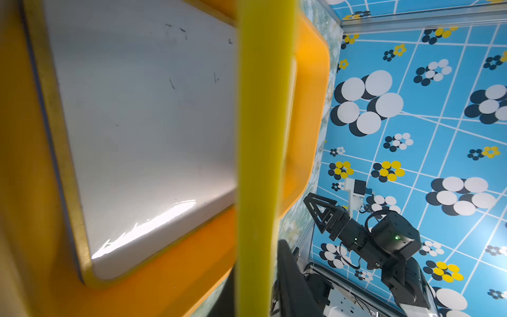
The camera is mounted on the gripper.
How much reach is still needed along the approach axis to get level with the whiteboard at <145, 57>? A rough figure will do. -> 9 centimetres
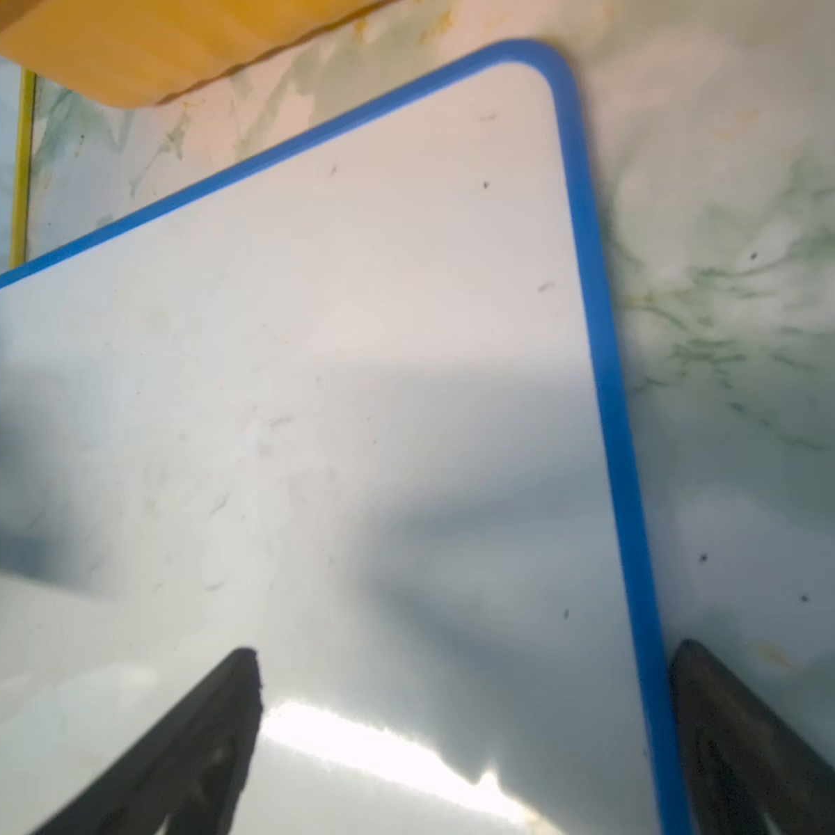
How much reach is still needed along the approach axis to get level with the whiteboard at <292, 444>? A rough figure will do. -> 6 centimetres
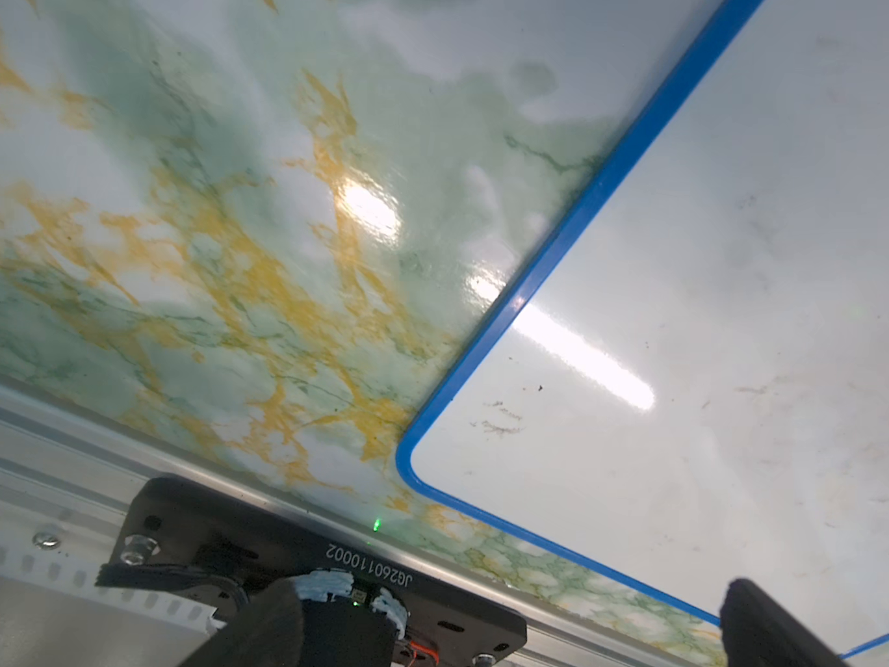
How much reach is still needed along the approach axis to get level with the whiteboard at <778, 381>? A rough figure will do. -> 7 centimetres
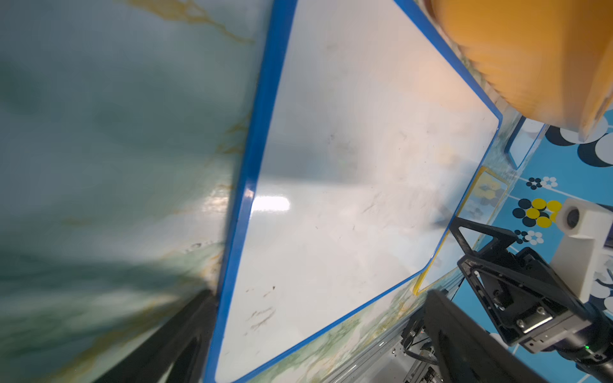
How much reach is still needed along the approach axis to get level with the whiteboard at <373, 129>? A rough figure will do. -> 6 centimetres
